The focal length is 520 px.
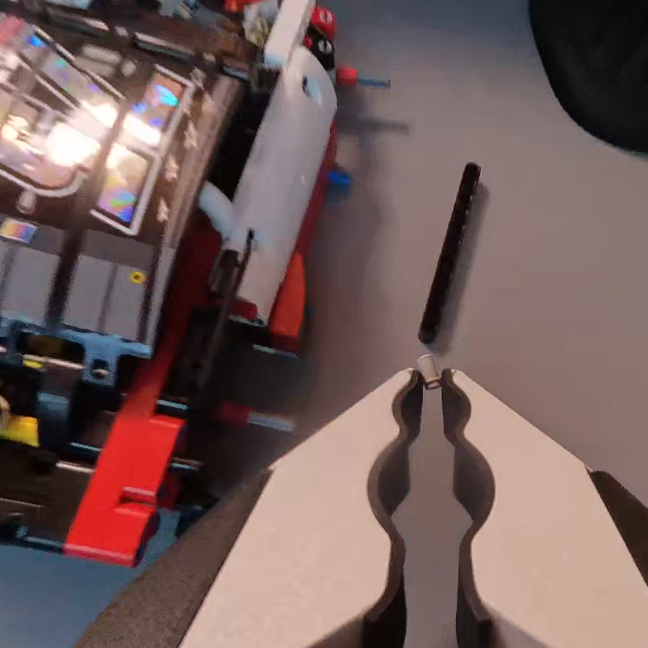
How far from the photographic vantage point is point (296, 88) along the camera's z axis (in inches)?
7.90

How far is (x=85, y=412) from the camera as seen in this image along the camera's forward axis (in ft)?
0.490

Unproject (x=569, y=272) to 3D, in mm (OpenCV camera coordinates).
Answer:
(110, -22, 221)

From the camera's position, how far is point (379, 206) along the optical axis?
0.237m

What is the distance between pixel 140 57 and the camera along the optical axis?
17.2 centimetres

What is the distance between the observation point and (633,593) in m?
0.059

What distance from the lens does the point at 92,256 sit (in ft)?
0.487

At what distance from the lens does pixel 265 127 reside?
0.628 feet

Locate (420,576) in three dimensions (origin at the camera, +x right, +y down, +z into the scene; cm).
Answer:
(3.4, 8.8, 16.6)

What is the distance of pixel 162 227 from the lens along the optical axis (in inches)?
5.88

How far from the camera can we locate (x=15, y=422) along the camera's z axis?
147 mm
